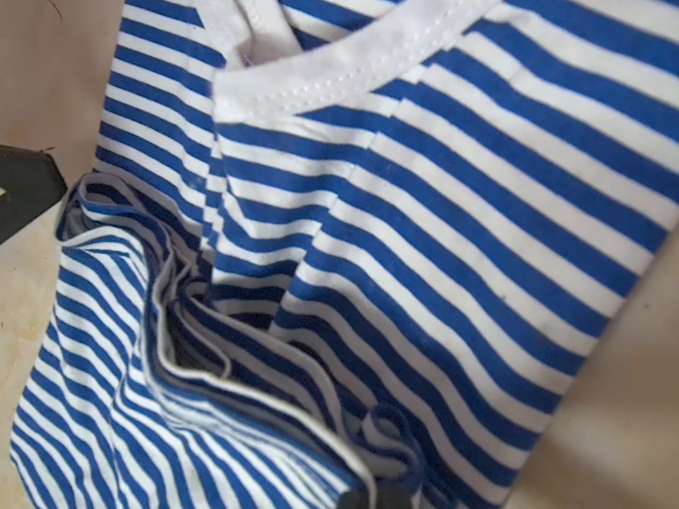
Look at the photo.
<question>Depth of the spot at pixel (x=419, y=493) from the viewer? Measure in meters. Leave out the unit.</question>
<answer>0.106</answer>
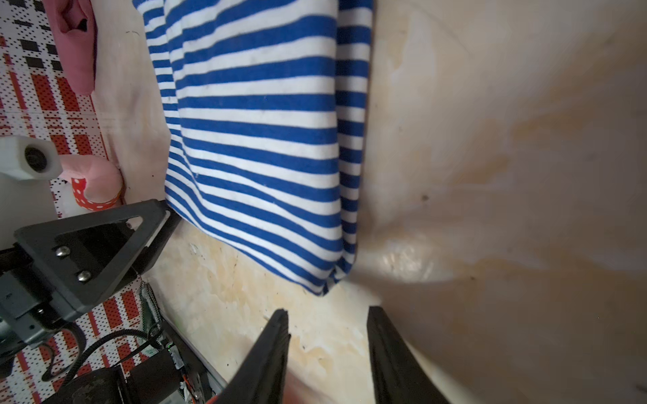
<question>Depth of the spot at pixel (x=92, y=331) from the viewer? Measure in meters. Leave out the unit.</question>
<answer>0.520</answer>
